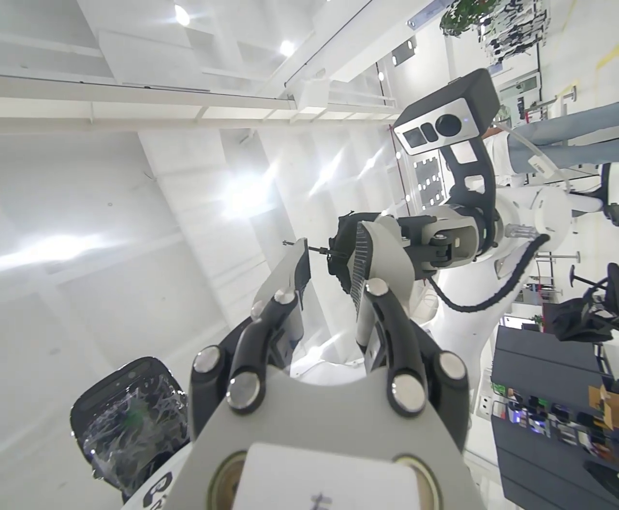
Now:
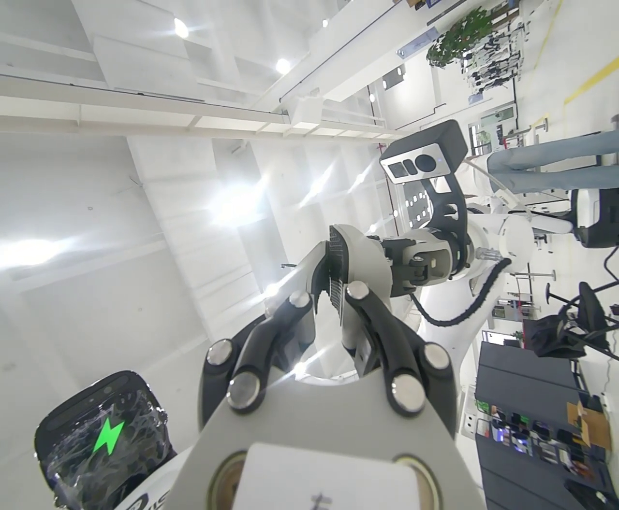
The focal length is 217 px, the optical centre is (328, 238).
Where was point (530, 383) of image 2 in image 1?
[549, 366]
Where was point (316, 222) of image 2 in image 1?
[327, 210]
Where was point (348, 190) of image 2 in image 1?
[358, 176]
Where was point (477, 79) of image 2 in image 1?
[496, 47]
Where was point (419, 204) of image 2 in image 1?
[432, 187]
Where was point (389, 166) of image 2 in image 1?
[404, 134]
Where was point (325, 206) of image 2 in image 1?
[335, 194]
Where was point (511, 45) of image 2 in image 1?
[536, 5]
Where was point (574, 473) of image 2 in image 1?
[594, 454]
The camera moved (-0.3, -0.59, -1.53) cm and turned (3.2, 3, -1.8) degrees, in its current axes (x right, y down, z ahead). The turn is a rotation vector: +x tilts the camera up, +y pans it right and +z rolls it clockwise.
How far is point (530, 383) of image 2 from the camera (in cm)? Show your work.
In image 1: (549, 366)
Lens distortion: small
Without the rotation = (549, 366) rotated by (-3.2, -3, 1.8) degrees = (530, 383)
Shift in x = 530 - 530 = 0 px, too small to triangulate
Estimated depth ≈ 380.3 cm
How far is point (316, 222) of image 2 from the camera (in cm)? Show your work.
In image 1: (327, 210)
Lens distortion: small
Without the rotation = (327, 210) rotated by (-3.2, -3, 1.8) degrees = (316, 222)
Shift in x = 316 - 316 = 0 px, too small to triangulate
Estimated depth ≈ 605.0 cm
